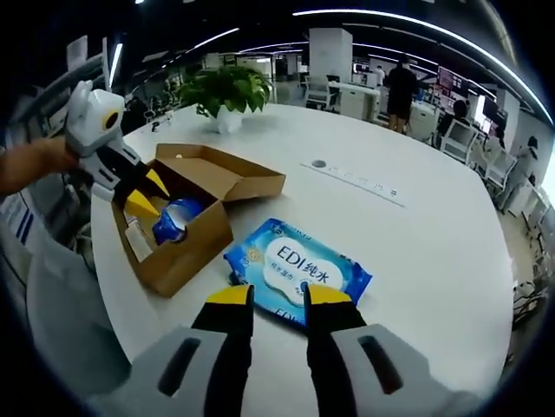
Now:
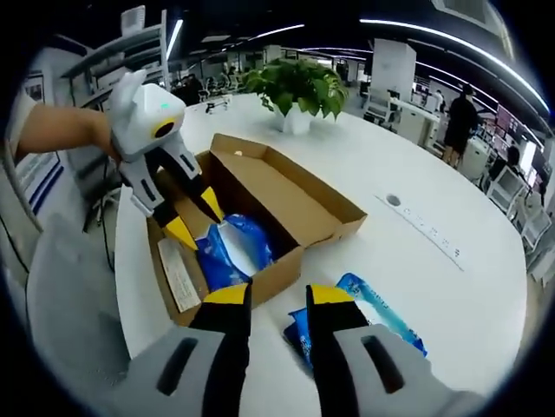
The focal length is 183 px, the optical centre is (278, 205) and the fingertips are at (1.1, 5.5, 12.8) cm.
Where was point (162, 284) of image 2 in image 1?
[129, 252]
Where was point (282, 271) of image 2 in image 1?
[209, 222]
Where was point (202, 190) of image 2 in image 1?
[146, 172]
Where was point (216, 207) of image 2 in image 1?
[159, 182]
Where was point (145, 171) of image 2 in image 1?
[100, 163]
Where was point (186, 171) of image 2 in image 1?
[130, 160]
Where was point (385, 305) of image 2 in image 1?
[307, 237]
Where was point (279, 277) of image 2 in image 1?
[210, 228]
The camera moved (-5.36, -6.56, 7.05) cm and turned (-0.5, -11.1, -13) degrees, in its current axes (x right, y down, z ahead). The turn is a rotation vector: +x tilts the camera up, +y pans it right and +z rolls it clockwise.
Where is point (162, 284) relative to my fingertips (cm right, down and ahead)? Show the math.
In image 1: (129, 252)
Lens distortion: too large to triangulate
Depth by eye ~ 15.7 cm
Right of the camera ~ -12.6 cm
Down from the camera ~ 8.7 cm
Offset = (right, down, depth) - fingertips = (-12.6, 8.7, 15.7) - (1.1, 5.5, 12.8) = (-13.7, 3.2, 2.9) cm
Between the fingers? no
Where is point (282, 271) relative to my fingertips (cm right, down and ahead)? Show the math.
In image 1: (209, 222)
Lens distortion: small
Corrected for the turn = (209, 222) rotated by (0.5, 11.1, 13) degrees = (245, 208)
Parallax in y = 208 - 271 = -63 px
Pixels from centre = 208 - 205 = 3 px
Depth = (focal length * move down - pixels from centre * move ahead) / parallax = (183 * (-6.56) - 3 * 7.05) / (-63) = (-1200.48 - 21.15) / (-63) = -1221.63 / (-63) = 19.4 cm
Right of the camera ~ 0.5 cm
Down from the camera ~ 7.4 cm
Offset = (right, down, depth) - fingertips = (0.5, 7.4, 19.4) - (1.1, 5.5, 12.8) = (-0.6, 1.9, 6.6) cm
Between the fingers? no
